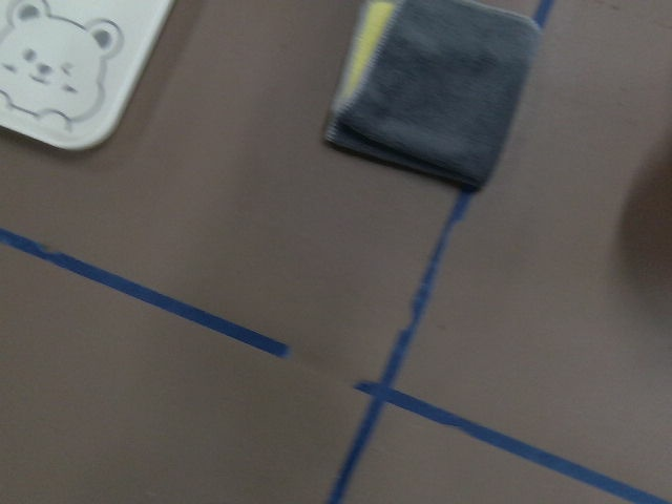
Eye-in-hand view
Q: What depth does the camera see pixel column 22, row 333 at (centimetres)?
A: 34.8
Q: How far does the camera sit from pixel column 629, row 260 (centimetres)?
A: 34.3
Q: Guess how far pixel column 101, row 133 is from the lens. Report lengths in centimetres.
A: 35.4
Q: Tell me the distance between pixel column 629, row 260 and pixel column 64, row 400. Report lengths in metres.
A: 0.412
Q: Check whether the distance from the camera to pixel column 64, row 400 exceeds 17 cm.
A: Yes
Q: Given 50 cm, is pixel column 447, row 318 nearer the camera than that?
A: Yes
